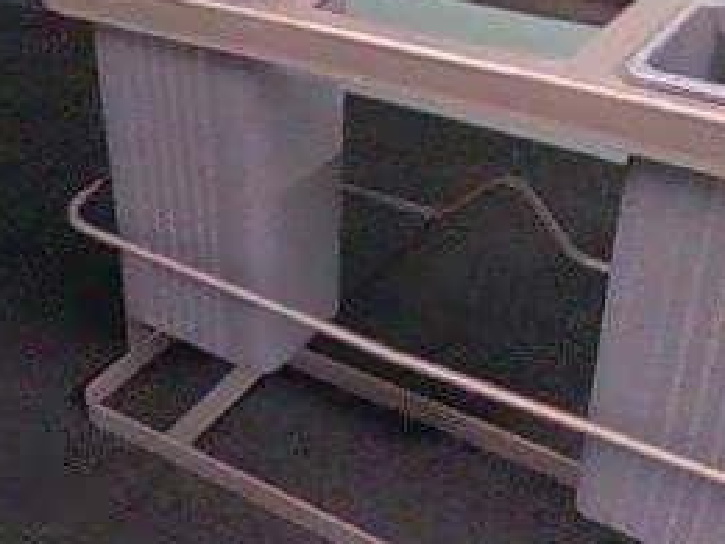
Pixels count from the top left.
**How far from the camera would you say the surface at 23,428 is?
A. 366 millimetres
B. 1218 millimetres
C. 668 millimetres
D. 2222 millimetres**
A

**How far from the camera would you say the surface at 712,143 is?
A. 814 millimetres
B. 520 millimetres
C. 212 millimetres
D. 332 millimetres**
C

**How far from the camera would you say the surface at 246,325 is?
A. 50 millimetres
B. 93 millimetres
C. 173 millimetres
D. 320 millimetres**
D

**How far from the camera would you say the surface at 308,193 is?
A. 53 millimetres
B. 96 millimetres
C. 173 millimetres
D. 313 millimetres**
D

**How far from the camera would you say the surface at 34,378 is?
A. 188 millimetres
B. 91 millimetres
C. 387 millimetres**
C

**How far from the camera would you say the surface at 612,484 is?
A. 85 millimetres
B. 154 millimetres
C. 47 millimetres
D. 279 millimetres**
D

